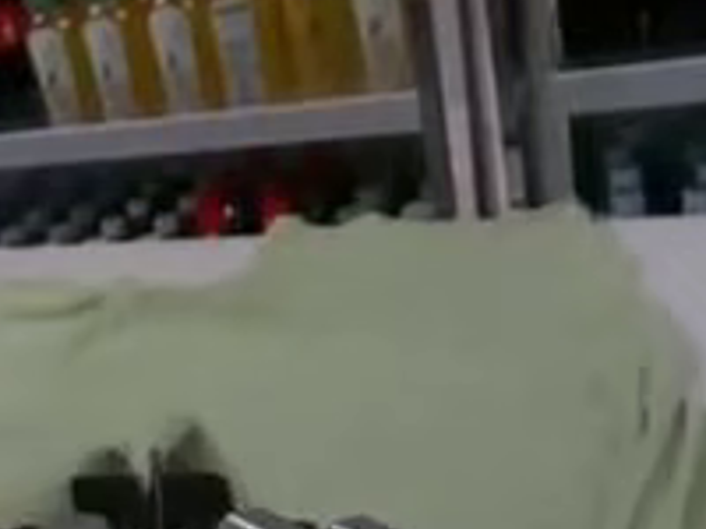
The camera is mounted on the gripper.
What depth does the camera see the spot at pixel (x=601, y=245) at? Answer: approximately 561 mm
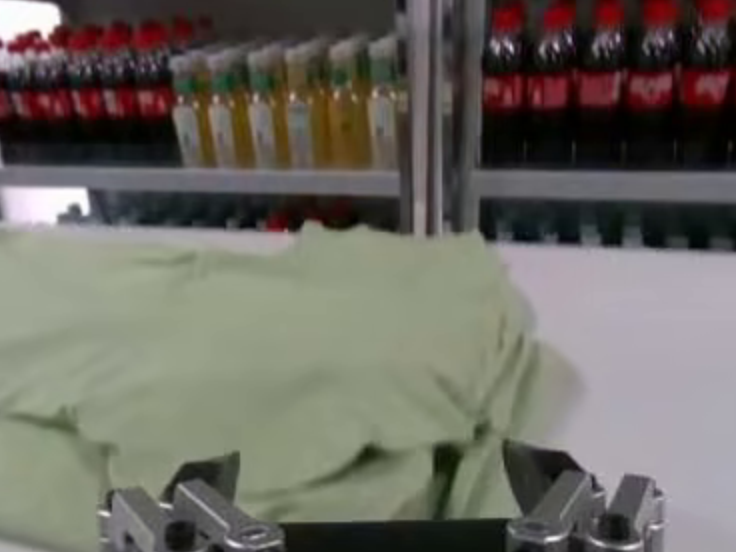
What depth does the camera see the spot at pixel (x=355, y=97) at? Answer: approximately 1100 mm
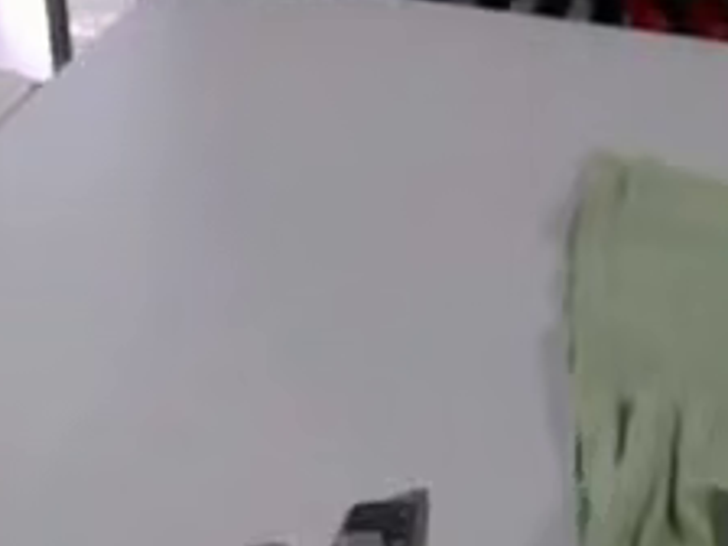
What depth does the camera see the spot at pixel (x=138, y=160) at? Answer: approximately 522 mm
